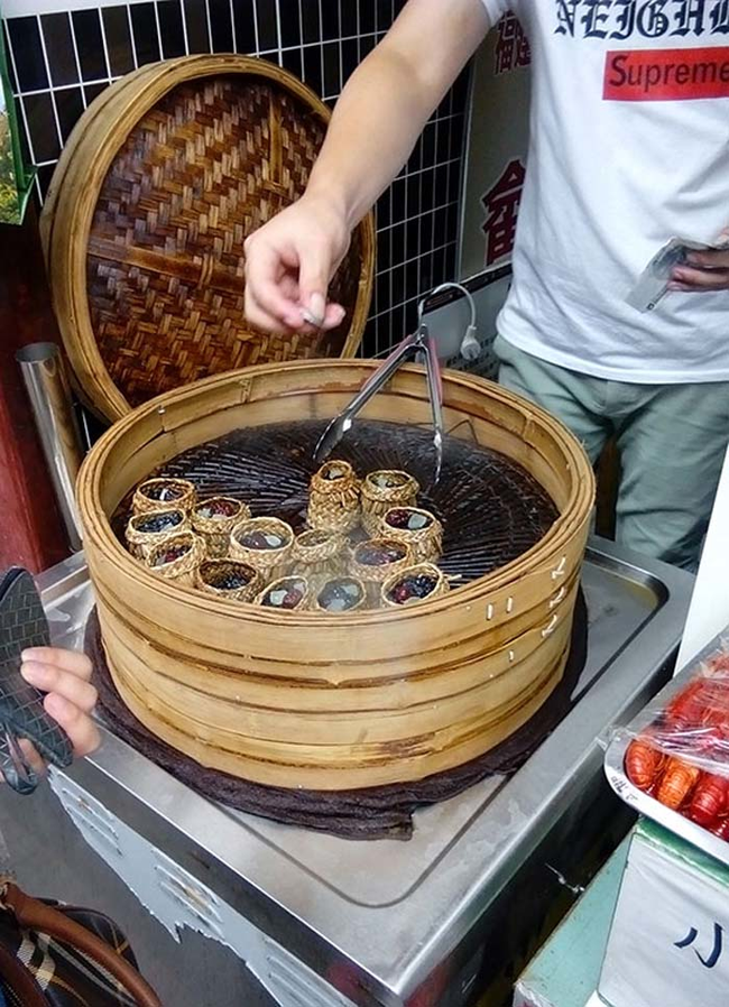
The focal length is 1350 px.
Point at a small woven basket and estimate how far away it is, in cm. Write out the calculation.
Position in the image: (334, 498)
Edges: (332, 530), (337, 461)
Span in the image = √((337 - 332)² + (530 - 461)²) = 69 px
True span ≈ 8.7 cm
Depth = focal length · true span / span in the image = 1350 · 8.7 / 69 = 170.2 cm
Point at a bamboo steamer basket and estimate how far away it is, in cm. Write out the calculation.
Position in the image: (316, 656)
Edges: (97, 598), (572, 607)
Span in the image = √((572 - 97)² + (607 - 598)²) = 475 px
True span ≈ 51.6 cm
Depth = focal length · true span / span in the image = 1350 · 51.6 / 475 = 146.7 cm
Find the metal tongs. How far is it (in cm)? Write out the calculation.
Position in the image: (384, 378)
Edges: (319, 463), (433, 293)
Span in the image = √((433 - 319)² + (463 - 293)²) = 205 px
True span ≈ 27.2 cm
Depth = focal length · true span / span in the image = 1350 · 27.2 / 205 = 179.1 cm
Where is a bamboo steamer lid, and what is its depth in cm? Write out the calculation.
Position in the image: (183, 227)
Edges: (116, 418), (240, 58)
Span in the image = √((240 - 116)² + (418 - 58)²) = 381 px
True span ≈ 53.8 cm
Depth = focal length · true span / span in the image = 1350 · 53.8 / 381 = 190.6 cm
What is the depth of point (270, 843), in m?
1.449
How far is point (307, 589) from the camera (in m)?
1.550
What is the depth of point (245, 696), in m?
1.423
